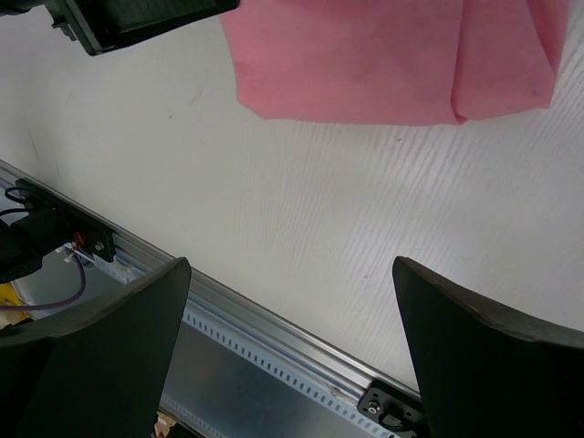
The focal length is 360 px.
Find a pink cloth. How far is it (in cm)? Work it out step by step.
Pixel: (345, 61)
Edges: (234, 62), (558, 62)
Size in pixels = 558 - 234 = 324 px
Real size ≈ 18.9 cm
Distance from the camera = focal length · real size / size in pixels = 360 · 18.9 / 324 = 21.0 cm
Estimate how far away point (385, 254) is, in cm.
31.1
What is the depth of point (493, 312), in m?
0.087
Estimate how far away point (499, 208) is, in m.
0.246
